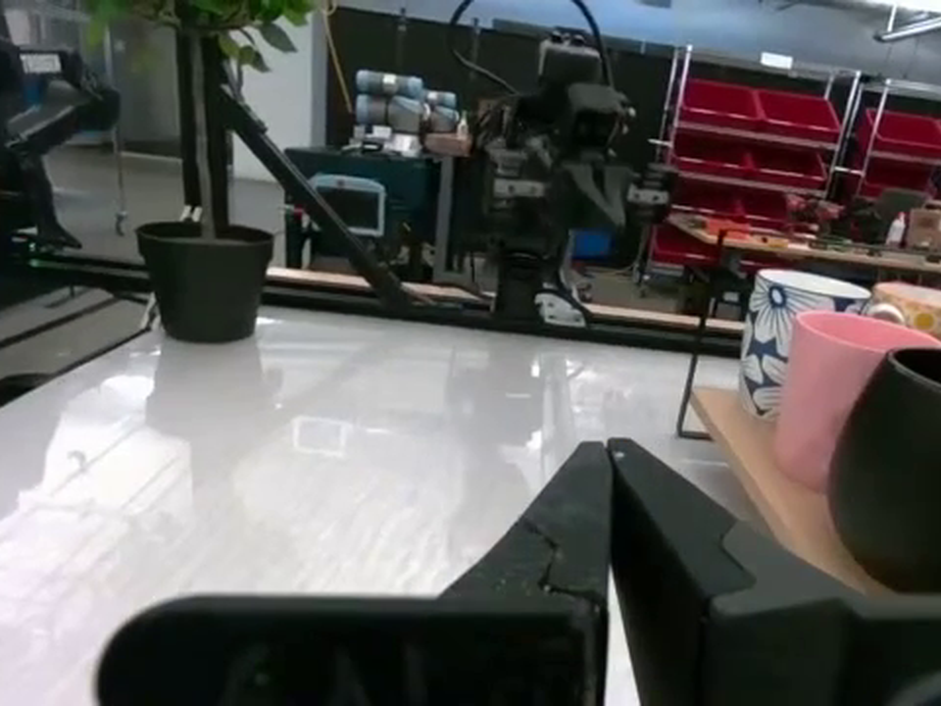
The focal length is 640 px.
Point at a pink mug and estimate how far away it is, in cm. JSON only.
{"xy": [822, 352], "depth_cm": 36.4}
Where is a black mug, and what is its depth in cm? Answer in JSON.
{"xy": [932, 412], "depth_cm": 26.3}
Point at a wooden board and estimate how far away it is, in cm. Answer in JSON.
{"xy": [792, 508], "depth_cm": 36.7}
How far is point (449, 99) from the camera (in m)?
3.18
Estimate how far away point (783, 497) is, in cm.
37.7
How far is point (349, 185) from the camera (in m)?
2.73
